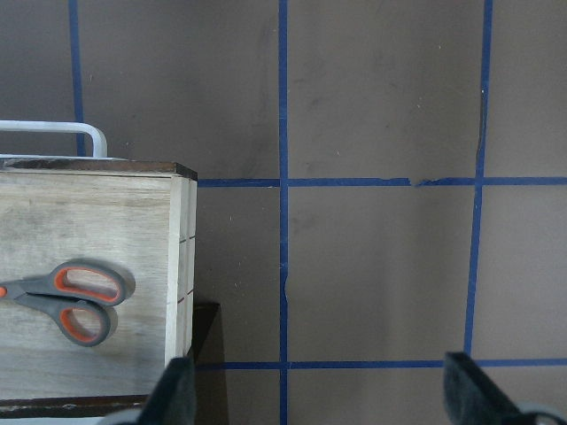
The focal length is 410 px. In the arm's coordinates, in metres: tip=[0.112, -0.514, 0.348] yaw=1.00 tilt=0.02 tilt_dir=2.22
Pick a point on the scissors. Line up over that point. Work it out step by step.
Scissors: at (77, 294)
Spot straight below the gripper: (295, 236)
Offset right in the image ≈ -0.206 m
Offset up in the image ≈ -0.030 m
Image right, in the arm's axes = (cos(yaw), sin(yaw)) = (cos(1.00), sin(1.00)) = (0.540, 0.841)
Image up, in the arm's axes = (-sin(yaw), cos(yaw)) = (-0.841, 0.540)
Move = offset right × image right + offset up × image up = -0.206 × (0.540, 0.841) + (-0.030) × (-0.841, 0.540) = (-0.086, -0.189) m
Target = tip + move = (0.112, -0.514) + (-0.086, -0.189) = (0.026, -0.703) m
Distance to move = √((-0.086)² + (-0.189)²) = 0.208 m
Lined up before moving (within 0.02 m)? 0.208 ≥ 0.02, so no
